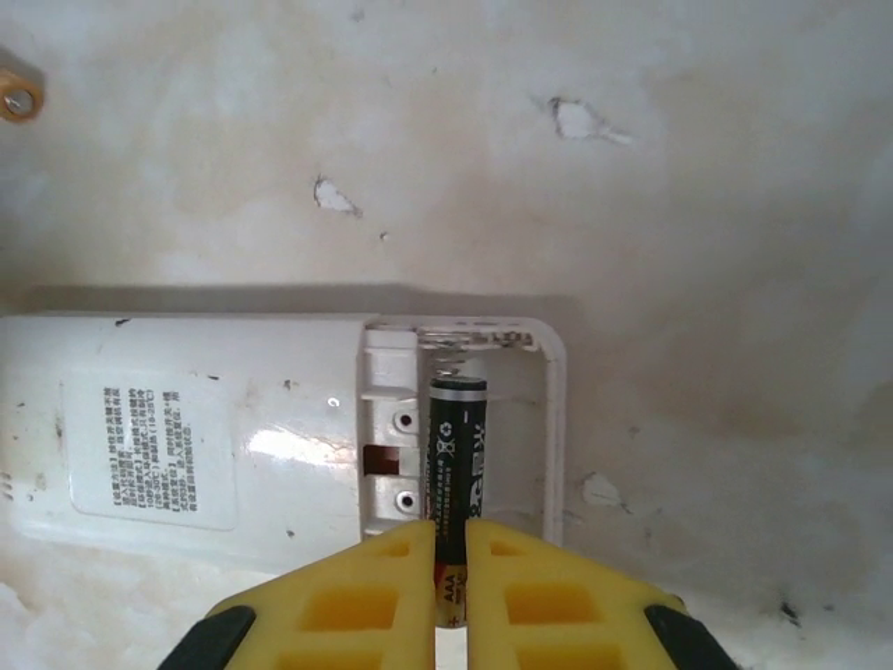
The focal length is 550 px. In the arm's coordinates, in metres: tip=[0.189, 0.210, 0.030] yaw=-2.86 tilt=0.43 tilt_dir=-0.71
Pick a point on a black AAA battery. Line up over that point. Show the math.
Black AAA battery: at (458, 454)
Where the gripper would land: (475, 499)
Error right in the picture ≈ 0.001 m
Error up in the picture ≈ 0.014 m
Picture right, in the arm's axes = (cos(yaw), sin(yaw)) = (cos(-2.86), sin(-2.86)) = (-0.961, -0.278)
Picture up, in the arm's axes = (-sin(yaw), cos(yaw)) = (0.278, -0.961)
Move = error right × picture right + error up × picture up = 0.001 × (-0.961, -0.278) + 0.014 × (0.278, -0.961) = (0.003, -0.014) m
Goal = tip + move = (0.189, 0.210) + (0.003, -0.014) = (0.192, 0.196) m
Distance to move = √(0.003² + (-0.014)²) = 0.014 m
Lined up already (within 0.02 m)? 0.014 < 0.02, so yes
